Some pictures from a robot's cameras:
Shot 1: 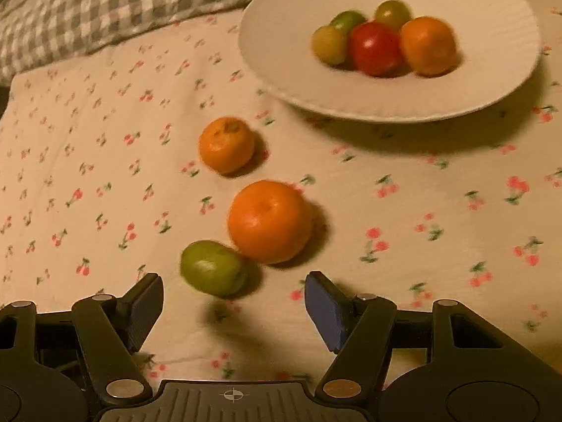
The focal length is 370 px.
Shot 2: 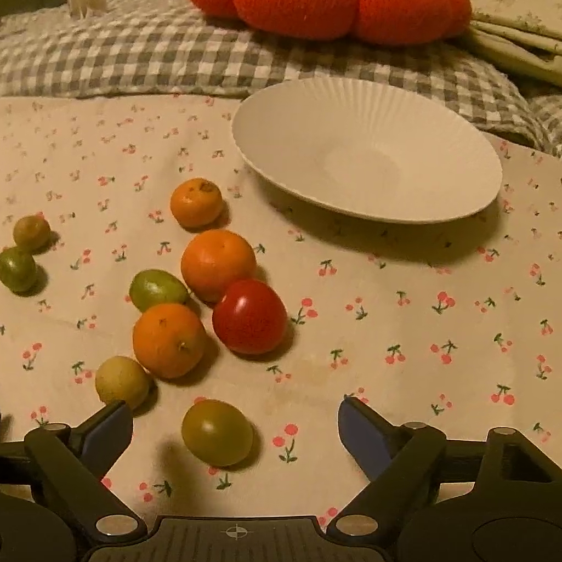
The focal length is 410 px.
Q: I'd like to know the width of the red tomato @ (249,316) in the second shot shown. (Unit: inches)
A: roughly 1.5 inches
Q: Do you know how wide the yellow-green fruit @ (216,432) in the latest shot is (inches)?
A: roughly 1.3 inches
